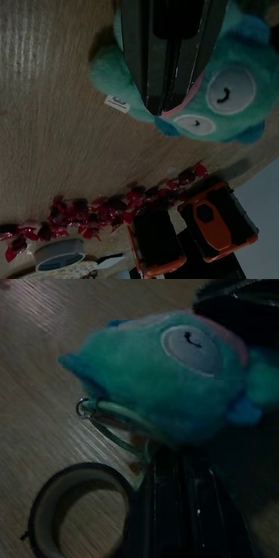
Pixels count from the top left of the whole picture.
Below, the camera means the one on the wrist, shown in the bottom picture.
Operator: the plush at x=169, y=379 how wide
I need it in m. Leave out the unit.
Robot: 0.07
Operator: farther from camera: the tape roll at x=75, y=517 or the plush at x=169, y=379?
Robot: tape roll
